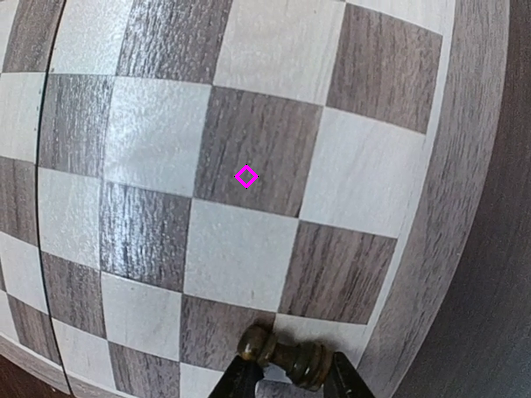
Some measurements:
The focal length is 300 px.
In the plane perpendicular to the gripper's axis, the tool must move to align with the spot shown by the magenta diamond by 1.2 cm to the left and 6.4 cm up.
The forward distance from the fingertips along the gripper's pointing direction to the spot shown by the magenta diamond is 1.1 cm.
